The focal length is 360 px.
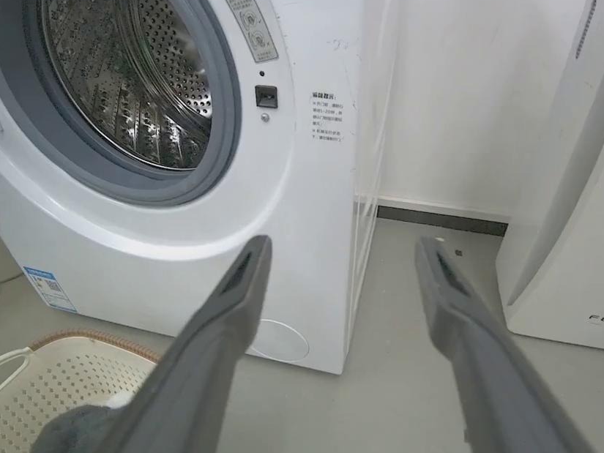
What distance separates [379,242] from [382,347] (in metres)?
0.326

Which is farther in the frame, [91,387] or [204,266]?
[91,387]

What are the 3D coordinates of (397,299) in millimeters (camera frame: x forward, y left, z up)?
(783, -211, -162)

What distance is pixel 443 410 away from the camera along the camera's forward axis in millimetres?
581

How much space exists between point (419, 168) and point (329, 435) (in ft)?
2.093

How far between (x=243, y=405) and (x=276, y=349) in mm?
107

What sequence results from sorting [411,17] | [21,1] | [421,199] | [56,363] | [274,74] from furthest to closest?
[421,199] > [411,17] > [56,363] > [21,1] > [274,74]

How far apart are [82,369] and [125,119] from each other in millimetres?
407

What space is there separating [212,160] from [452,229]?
741mm

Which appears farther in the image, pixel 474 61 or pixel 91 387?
pixel 474 61

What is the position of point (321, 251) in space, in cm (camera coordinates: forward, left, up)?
(45.4, -2.5, -3.1)

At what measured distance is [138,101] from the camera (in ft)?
1.973

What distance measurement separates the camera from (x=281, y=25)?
314 mm

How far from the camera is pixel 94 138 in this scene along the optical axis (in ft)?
1.915

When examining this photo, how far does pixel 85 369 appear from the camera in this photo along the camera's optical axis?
0.593m

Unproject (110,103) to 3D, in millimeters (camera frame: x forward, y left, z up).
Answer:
(606, 307, 198)

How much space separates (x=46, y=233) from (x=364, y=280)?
61.0 centimetres

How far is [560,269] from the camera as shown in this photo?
0.544 metres

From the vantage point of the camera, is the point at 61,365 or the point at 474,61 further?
the point at 474,61

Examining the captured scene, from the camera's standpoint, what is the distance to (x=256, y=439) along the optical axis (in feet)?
1.867

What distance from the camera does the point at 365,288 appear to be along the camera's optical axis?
0.813 m

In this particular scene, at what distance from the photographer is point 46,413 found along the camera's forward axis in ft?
1.879

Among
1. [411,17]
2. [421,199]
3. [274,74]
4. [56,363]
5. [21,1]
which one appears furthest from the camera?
[421,199]
